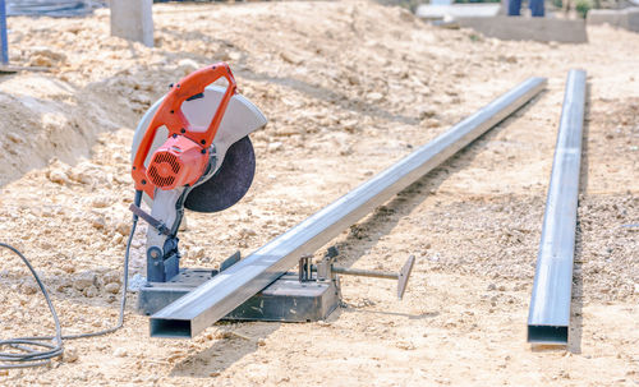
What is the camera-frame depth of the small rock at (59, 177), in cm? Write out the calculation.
Edge pixels: (48, 174), (69, 180)
Actual span across the line of sight ≈ 15.4 cm
Span in pixels = √((69 − 48)² + (180 − 174)²) = 22 px
Focal length ≈ 850 px
Distance from the camera = focal length × actual span / span in pixels = 850 × 15.4 / 22 = 595.0 cm
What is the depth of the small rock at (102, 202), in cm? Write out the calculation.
Edge pixels: (91, 202), (110, 202)
Actual span across the line of sight ≈ 12.8 cm
Span in pixels = 110 − 91 = 19 px
Distance from the camera = focal length × actual span / span in pixels = 850 × 12.8 / 19 = 572.6 cm
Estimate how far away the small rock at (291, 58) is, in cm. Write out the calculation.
Edge pixels: (279, 55), (303, 63)
Actual span across the line of sight ≈ 32.7 cm
Span in pixels = √((303 − 279)² + (63 − 55)²) = 25 px
Distance from the camera = focal length × actual span / span in pixels = 850 × 32.7 / 25 = 1111.8 cm
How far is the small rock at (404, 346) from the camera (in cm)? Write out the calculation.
Edge pixels: (395, 344), (415, 347)
Actual span across the line of sight ≈ 8.8 cm
Span in pixels = √((415 − 395)² + (347 − 344)²) = 20 px
Distance from the camera = focal length × actual span / span in pixels = 850 × 8.8 / 20 = 374.0 cm
